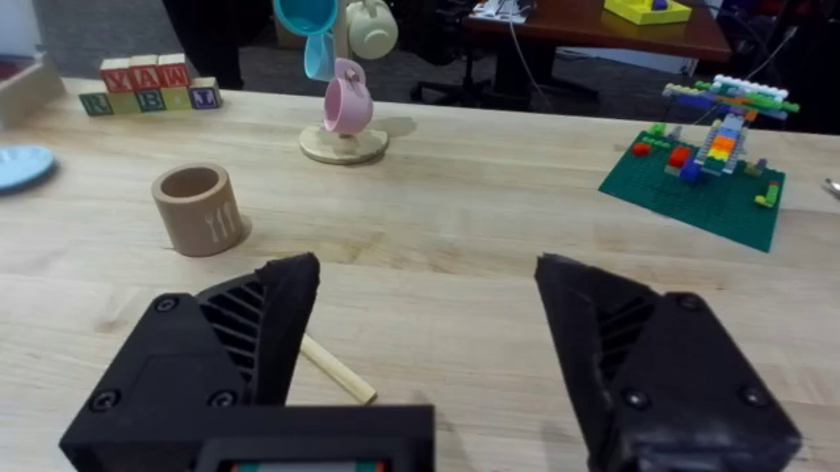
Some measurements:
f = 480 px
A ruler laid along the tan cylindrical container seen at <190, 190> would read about 7.9 centimetres.
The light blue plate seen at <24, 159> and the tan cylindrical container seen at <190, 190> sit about 23.8 centimetres from each other.
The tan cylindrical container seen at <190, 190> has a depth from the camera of 41.4 centimetres.
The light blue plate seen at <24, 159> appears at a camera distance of 50.2 centimetres.
